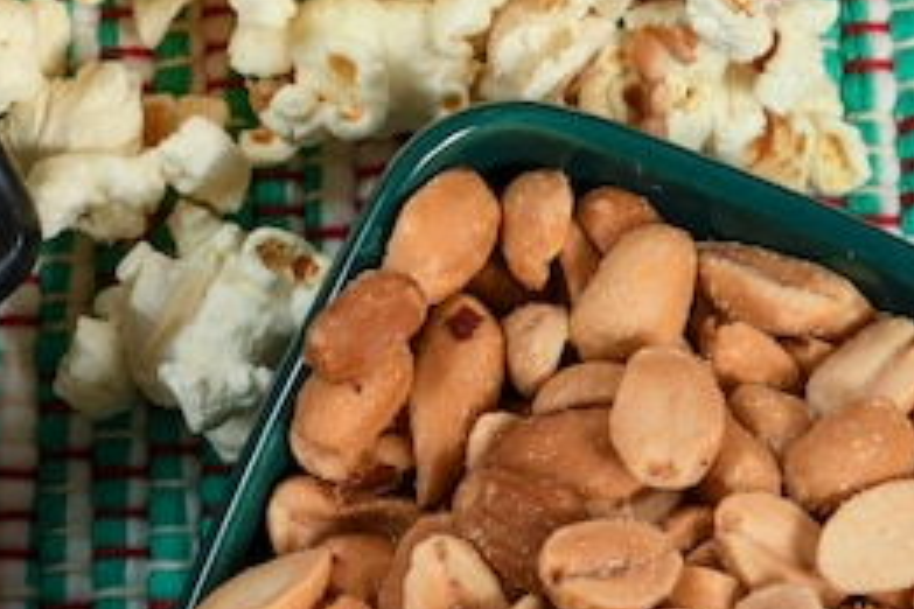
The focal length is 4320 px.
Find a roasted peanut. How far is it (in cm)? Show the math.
Location: (449, 390)
Edge pixels: (425, 502), (471, 295)
Apparent size = sqrt((471 - 425)**2 + (502 - 295)**2) = 212 px
Physical size ~ 1.7 cm
Depth = focal length * physical size / apparent size = 4320 * 1.7 / 212 = 34.6 cm
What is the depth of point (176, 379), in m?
0.378
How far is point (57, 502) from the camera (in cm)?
39.7
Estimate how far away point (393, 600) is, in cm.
33.9
